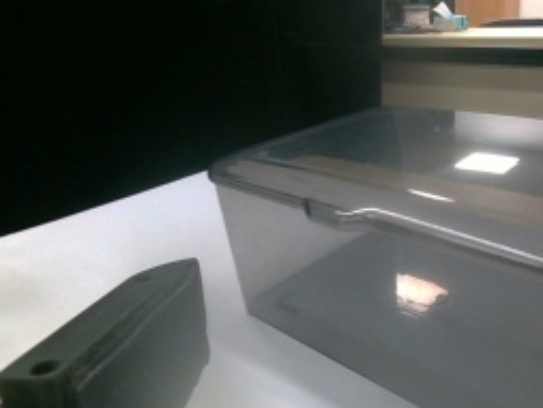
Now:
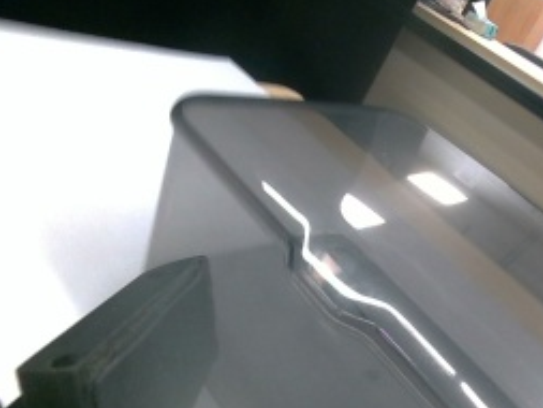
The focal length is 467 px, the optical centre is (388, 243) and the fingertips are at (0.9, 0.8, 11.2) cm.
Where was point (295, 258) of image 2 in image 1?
[310, 210]
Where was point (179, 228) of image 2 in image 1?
[258, 263]
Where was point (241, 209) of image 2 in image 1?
[274, 204]
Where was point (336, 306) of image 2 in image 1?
[338, 217]
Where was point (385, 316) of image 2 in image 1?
[374, 213]
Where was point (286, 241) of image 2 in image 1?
[303, 204]
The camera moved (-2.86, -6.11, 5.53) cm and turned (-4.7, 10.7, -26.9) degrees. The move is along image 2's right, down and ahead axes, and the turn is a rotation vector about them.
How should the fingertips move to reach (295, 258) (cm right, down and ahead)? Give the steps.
In image 1: (310, 210)
Lens distortion: small
Corrected for the turn = (310, 210) rotated by (4.7, -10.7, 26.9) degrees = (253, 115)
Shift in y = 115 - 258 = -143 px
Pixels from centre = 115 - 243 = -128 px
Depth = (focal length * move down - pixels from centre * move ahead) / shift = (467 * (-6.11) - (-128) * 5.53) / (-143) = (-2853.37 - (-707.84)) / (-143) = -2145.53 / (-143) = 15.0 cm
Right of the camera = (x - centre x) * depth / focal length = (295 - 388) * 15.0 / 467 = -3.0 cm
Down from the camera = (y - centre y) * depth / focal length = (258 - 243) * 15.0 / 467 = 0.5 cm
Offset = (right, down, depth) - fingertips = (-3.0, 0.5, 15.0) - (0.9, 0.8, 11.2) = (-3.9, -0.3, 3.8) cm
Between the fingers? no
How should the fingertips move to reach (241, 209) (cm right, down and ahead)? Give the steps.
In image 1: (274, 204)
Lens distortion: small
Corrected for the turn = (274, 204) rotated by (4.7, -10.7, 26.9) degrees = (219, 90)
Shift in y = 90 - 209 = -119 px
Pixels from centre = 90 - 243 = -153 px
Depth = (focal length * move down - pixels from centre * move ahead) / shift = (467 * (-6.11) - (-153) * 5.53) / (-119) = (-2853.37 - (-846.09)) / (-119) = -2007.28 / (-119) = 16.9 cm
Right of the camera = (x - centre x) * depth / focal length = (241 - 388) * 16.9 / 467 = -5.3 cm
Down from the camera = (y - centre y) * depth / focal length = (209 - 243) * 16.9 / 467 = -1.2 cm
Offset = (right, down, depth) - fingertips = (-5.3, -1.2, 16.9) - (0.9, 0.8, 11.2) = (-6.2, -2.0, 5.7) cm
Between the fingers? no
